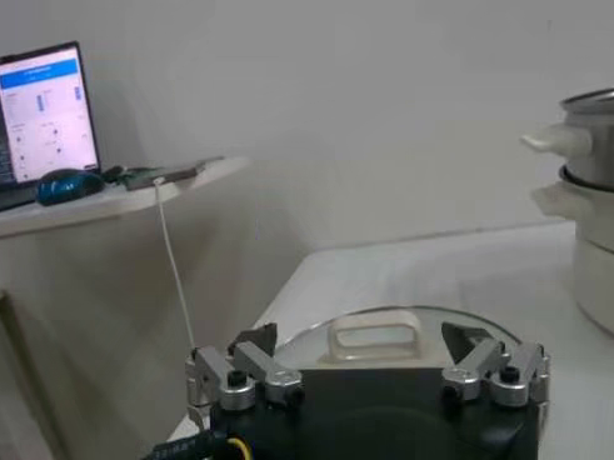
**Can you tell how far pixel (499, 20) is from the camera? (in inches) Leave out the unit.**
24.5

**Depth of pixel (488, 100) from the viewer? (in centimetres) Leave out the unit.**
66.1

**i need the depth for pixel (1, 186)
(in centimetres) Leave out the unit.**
81.5

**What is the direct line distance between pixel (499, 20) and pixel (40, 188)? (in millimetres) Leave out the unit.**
686

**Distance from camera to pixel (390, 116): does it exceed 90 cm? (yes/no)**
no

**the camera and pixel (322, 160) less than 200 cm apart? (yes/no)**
yes

